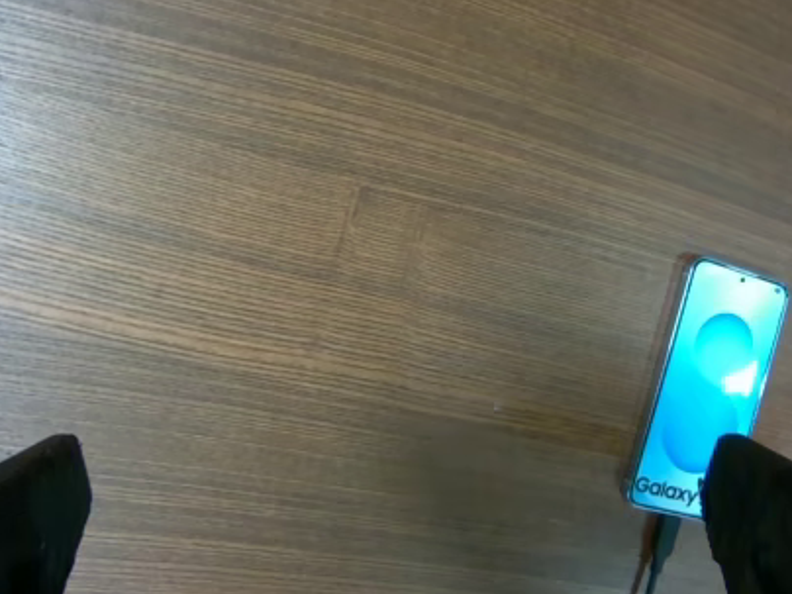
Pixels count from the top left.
wondering how long the phone is -> 5.8 inches.
What's the depth of the phone in this frame? -> 14.4 inches.
